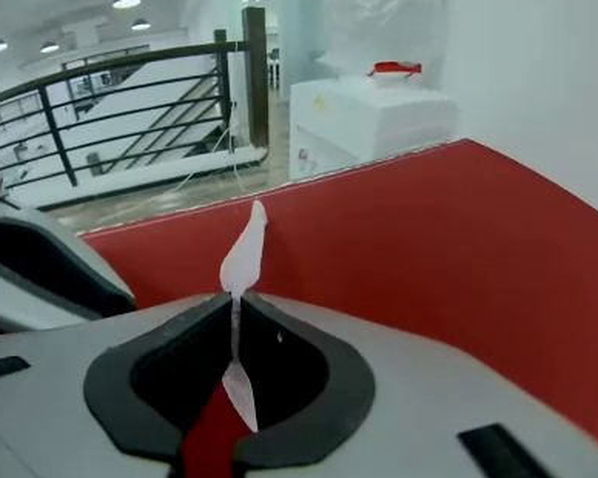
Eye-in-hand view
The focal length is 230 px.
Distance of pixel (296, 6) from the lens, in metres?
approximately 2.508 metres
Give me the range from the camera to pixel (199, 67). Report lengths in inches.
approximately 59.0 inches
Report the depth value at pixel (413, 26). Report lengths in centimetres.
approximately 30.5 centimetres
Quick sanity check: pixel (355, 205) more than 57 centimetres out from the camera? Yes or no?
no
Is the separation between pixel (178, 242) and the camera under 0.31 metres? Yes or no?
yes
